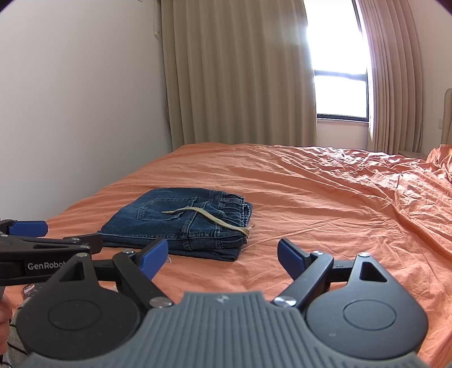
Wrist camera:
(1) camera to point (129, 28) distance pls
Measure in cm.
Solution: The camera is 120.9 centimeters from point (129, 28).
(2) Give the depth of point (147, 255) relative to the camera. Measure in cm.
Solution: Somewhere near 9.5 centimeters.
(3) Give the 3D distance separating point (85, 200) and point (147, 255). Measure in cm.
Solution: ~70.6 centimeters
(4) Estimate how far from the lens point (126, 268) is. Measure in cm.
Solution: Looks like 7.2 centimeters.
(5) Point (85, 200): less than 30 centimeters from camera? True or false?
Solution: False
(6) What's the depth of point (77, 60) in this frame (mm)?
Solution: 856 millimeters, roughly.
